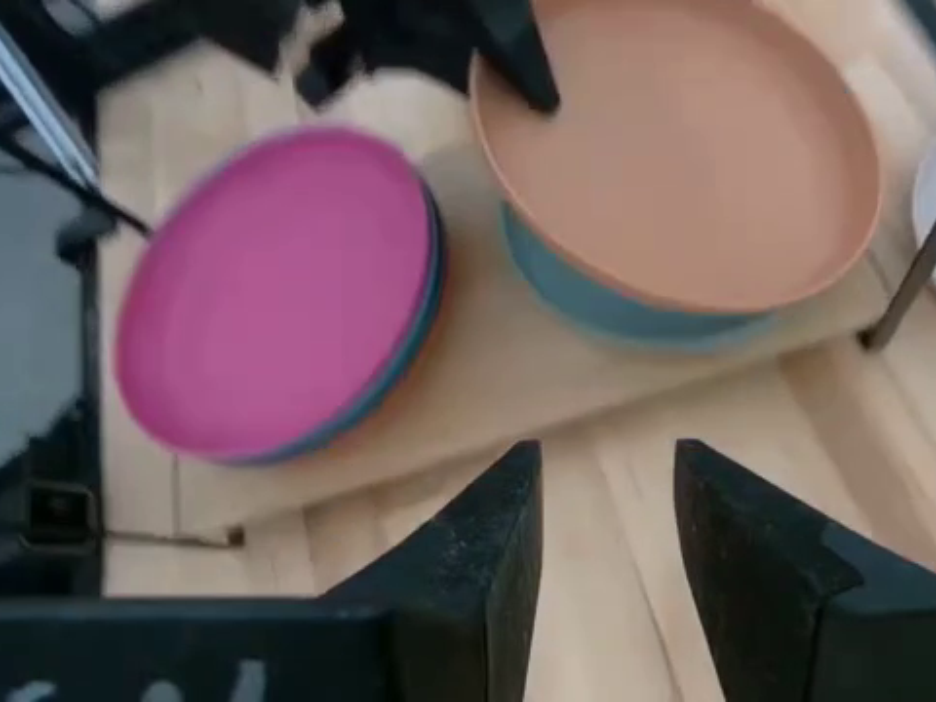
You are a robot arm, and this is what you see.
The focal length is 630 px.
Q1. Would you say the tan-brown plate located at (677,158) or the magenta plate located at (279,293) is farther from the gripper's fingertips?
A1. magenta plate

Q2. The tan-brown plate located at (677,158) doesn't move. Which direction in the frame, up or down, does the light blue plate located at (589,303) have to travel to reach it?
A2. up

Q3. hey, in this photo is the light blue plate located at (589,303) on the left or right side of the magenta plate located at (279,293)?
A3. right

